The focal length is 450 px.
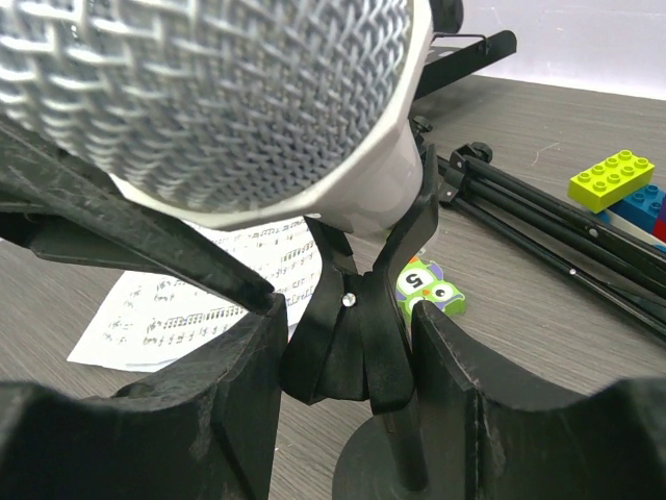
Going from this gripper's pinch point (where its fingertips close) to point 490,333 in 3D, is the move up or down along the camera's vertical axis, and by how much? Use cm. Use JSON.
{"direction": "down", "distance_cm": 4.8}

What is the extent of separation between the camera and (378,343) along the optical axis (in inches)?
4.71

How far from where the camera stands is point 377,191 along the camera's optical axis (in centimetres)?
10.2

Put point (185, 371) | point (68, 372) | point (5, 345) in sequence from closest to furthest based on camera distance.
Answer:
point (185, 371)
point (68, 372)
point (5, 345)

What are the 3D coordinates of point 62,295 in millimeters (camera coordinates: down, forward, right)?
(49, 505, -294)

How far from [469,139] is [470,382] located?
0.526m

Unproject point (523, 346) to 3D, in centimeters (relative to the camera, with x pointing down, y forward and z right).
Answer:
(7.5, 34.2, 14.9)

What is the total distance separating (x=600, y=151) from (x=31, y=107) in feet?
1.811

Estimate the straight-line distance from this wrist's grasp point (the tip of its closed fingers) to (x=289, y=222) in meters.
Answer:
0.369

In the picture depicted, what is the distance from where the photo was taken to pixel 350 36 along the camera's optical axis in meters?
0.069

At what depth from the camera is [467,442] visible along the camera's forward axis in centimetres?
7.4

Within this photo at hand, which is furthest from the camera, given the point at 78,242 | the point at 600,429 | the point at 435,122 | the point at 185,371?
the point at 435,122

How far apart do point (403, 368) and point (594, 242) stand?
295 millimetres

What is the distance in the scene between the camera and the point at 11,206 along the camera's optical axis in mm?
98

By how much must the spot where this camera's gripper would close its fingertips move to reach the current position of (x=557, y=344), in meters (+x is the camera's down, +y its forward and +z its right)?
(0.053, 0.187, 0.168)

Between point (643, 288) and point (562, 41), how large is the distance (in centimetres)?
40.9

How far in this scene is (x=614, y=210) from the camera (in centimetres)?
38.0

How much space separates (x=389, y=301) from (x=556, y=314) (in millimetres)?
289

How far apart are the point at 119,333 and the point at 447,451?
0.419 metres

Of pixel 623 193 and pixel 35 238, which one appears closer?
pixel 35 238

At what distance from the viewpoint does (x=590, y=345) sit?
330mm

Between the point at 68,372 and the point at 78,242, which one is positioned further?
the point at 68,372

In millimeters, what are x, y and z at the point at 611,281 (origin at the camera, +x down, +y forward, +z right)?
(26, 348, 225)

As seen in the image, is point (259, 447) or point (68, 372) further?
point (68, 372)

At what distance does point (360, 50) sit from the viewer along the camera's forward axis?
0.239 ft

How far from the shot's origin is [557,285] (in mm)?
375

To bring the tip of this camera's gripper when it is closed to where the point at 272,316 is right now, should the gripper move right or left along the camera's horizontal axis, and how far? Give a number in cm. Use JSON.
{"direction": "left", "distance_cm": 2.2}
